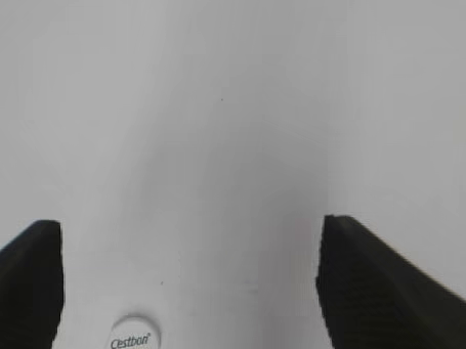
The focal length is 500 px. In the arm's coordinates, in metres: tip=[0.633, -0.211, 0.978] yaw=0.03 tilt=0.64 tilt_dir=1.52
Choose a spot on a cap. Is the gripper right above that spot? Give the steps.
Cap: at (133, 341)
Where the gripper would land: (168, 258)
Gap right in the image ≈ -0.020 m
Gap up in the image ≈ -0.047 m
Image right, in the arm's axes = (cos(yaw), sin(yaw)) = (cos(0.03), sin(0.03)) = (1.000, 0.030)
Image up, in the arm's axes = (-sin(yaw), cos(yaw)) = (-0.030, 1.000)
Move = gap right * image right + gap up * image up = -0.020 * (1.000, 0.030) + (-0.047) * (-0.030, 1.000) = (-0.019, -0.048) m
New position = tip + move = (0.633, -0.211) + (-0.019, -0.048) = (0.614, -0.259) m
Length of the move = sqrt((-0.019)^2 + (-0.048)^2) = 0.052 m
Lined up (within 0.02 m)? 0.052 >= 0.02, so no
